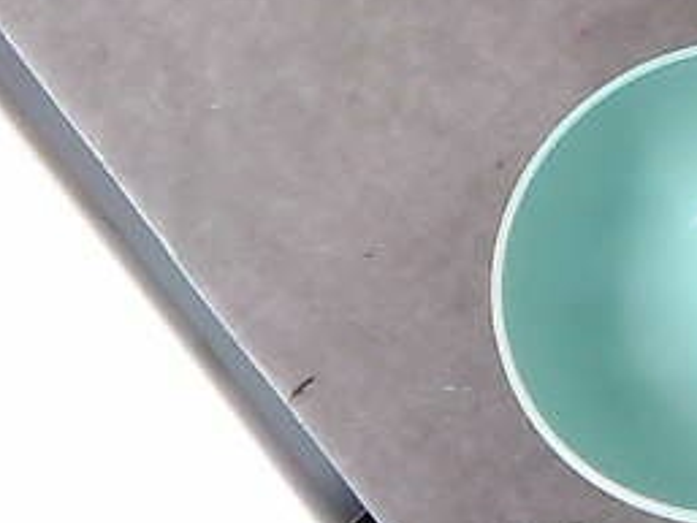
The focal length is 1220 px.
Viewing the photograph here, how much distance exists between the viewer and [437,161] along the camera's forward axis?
1.267 ft

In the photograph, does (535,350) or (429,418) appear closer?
(535,350)

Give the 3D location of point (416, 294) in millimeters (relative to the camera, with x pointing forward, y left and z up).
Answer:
(375, -21, -10)

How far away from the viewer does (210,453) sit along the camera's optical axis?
38.8cm

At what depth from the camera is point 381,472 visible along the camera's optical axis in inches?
14.27

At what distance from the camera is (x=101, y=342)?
16.51 inches

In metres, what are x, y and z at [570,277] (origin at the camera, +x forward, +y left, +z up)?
(0.322, -0.059, -0.004)

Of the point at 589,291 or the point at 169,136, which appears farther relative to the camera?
the point at 169,136

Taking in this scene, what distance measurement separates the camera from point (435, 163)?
0.386 meters

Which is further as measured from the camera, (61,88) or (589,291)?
(61,88)

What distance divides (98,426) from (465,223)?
5.35 inches

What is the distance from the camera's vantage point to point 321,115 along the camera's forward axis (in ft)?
1.346

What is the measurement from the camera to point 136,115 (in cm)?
44.4

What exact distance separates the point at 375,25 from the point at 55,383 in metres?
0.158

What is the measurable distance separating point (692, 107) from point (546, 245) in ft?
0.173

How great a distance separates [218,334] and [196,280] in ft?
0.066

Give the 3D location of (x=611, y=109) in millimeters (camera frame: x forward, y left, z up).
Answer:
(306, -67, 39)

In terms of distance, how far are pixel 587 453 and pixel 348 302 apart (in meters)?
0.115

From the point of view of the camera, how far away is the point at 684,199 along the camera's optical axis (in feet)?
1.079

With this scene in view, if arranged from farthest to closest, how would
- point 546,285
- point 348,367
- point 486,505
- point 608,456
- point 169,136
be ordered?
point 169,136, point 348,367, point 486,505, point 546,285, point 608,456

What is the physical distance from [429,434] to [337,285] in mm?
59

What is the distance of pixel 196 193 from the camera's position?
16.61 inches

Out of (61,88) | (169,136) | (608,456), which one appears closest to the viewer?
(608,456)
